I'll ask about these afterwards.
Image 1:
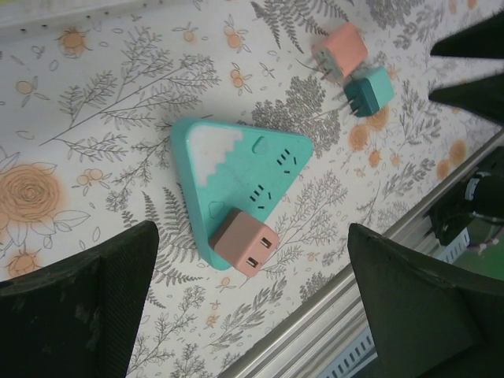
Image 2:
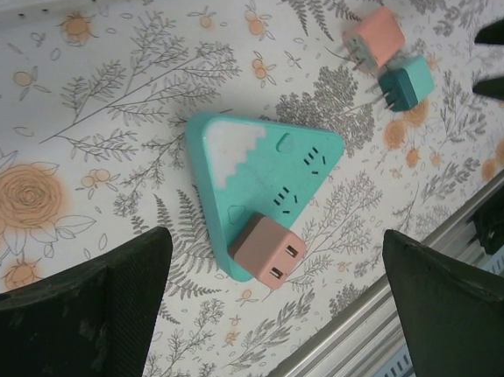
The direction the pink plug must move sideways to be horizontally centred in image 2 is left.
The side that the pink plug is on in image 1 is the right.
